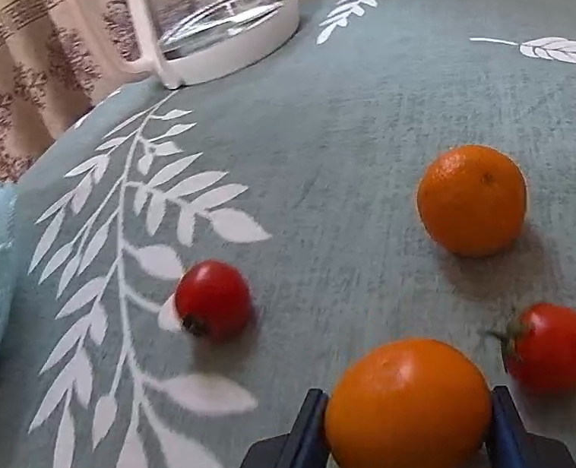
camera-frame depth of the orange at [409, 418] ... 3.6 in
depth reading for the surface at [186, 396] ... 6.5 in
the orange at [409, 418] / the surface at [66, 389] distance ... 6.6 in
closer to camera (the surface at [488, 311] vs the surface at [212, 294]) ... The surface at [488, 311]
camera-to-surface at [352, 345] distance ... 6.1 in
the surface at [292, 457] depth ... 3.4 in
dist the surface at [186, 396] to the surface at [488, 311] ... 4.4 in
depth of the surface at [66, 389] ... 7.5 in
